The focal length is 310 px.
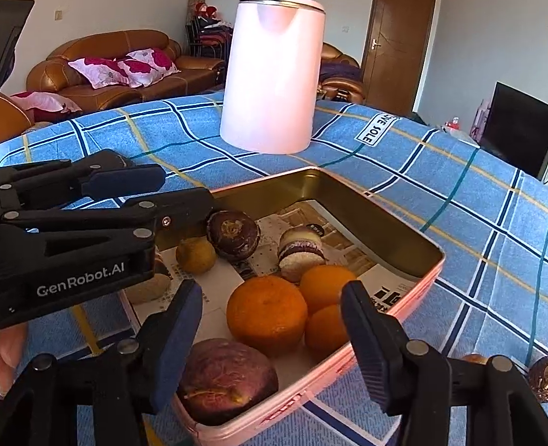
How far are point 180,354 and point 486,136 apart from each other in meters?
2.261

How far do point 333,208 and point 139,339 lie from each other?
0.761ft

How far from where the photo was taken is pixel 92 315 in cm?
16.8

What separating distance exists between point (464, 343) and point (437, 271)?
6.3 centimetres

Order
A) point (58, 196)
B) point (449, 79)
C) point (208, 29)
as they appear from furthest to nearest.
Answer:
1. point (208, 29)
2. point (449, 79)
3. point (58, 196)

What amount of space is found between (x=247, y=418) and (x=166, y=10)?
4.355 meters

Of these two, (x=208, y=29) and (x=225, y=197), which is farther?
(x=208, y=29)

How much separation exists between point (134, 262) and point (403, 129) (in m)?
0.446

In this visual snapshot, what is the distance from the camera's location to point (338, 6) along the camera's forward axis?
328.6 centimetres

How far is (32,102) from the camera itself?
3.272 feet

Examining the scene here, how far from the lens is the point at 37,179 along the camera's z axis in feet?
0.410

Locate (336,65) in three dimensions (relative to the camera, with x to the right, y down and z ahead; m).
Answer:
(0.743, -1.851, 3.215)

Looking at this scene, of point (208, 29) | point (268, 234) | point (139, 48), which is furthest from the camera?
point (208, 29)

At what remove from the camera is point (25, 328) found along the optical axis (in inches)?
5.61

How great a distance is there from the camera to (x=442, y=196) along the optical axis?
0.356 meters

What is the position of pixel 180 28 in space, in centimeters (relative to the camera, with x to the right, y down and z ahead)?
(-131.2, -270.4, 351.2)

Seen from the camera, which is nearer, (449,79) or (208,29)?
(449,79)

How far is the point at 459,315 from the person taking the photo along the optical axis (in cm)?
20.6

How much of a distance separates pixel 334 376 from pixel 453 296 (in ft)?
0.459

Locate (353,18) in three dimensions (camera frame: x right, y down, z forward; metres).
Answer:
(1.083, -2.735, 3.349)

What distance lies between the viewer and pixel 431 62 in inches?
132.94

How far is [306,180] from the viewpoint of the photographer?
11.30 inches
